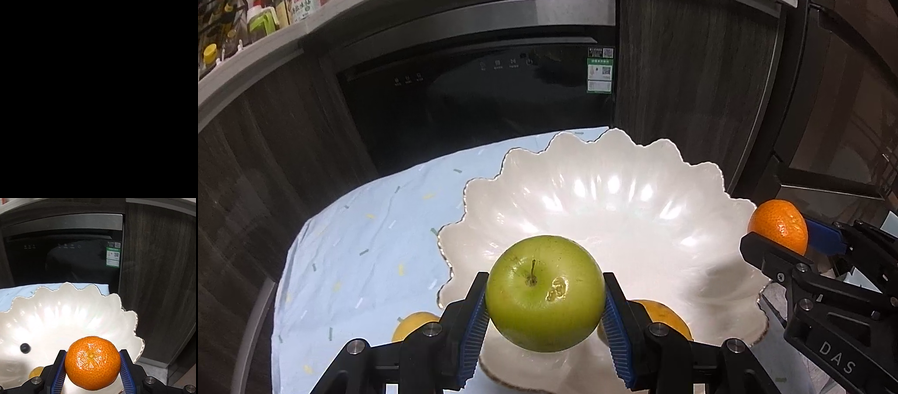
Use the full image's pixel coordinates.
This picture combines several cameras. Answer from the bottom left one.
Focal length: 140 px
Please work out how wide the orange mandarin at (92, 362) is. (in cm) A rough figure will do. about 4 centimeters
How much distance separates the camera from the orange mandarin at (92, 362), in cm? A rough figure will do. about 9 centimeters
